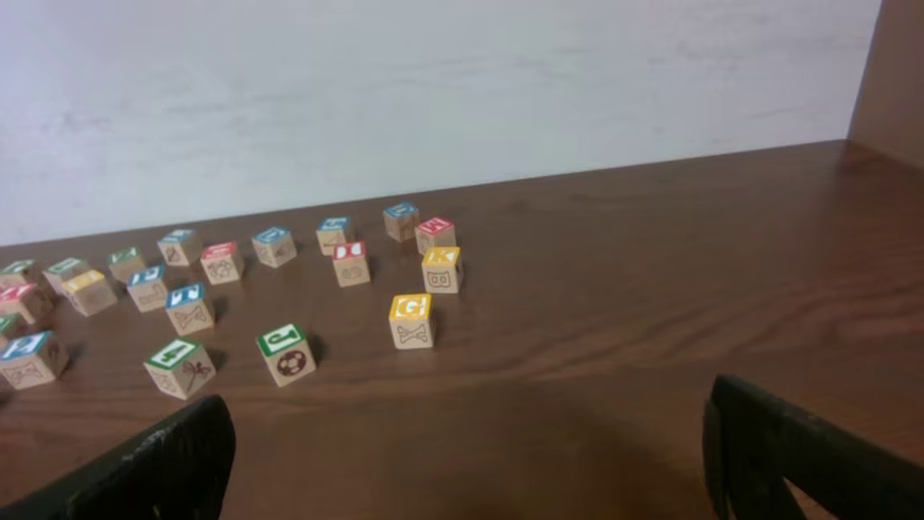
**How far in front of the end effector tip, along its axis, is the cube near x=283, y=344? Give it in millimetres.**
207

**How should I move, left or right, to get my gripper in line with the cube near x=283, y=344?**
left

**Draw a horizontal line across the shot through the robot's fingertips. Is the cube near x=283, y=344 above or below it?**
above

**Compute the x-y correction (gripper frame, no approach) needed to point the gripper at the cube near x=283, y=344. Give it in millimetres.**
126 to the left and 125 down

